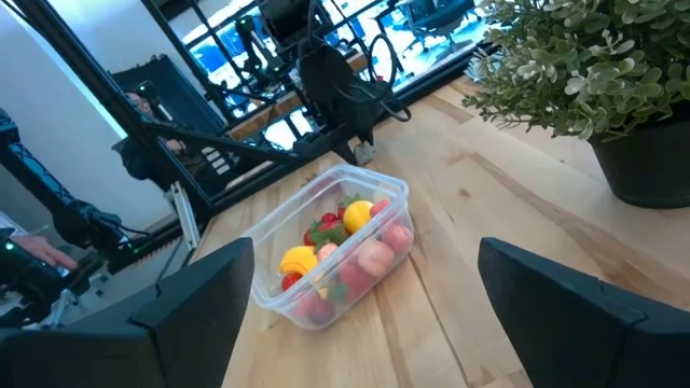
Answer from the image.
fingertips—the small lemon @ (358,213) distance (mm)? Roughly is fine.
I'd put it at 270 mm.
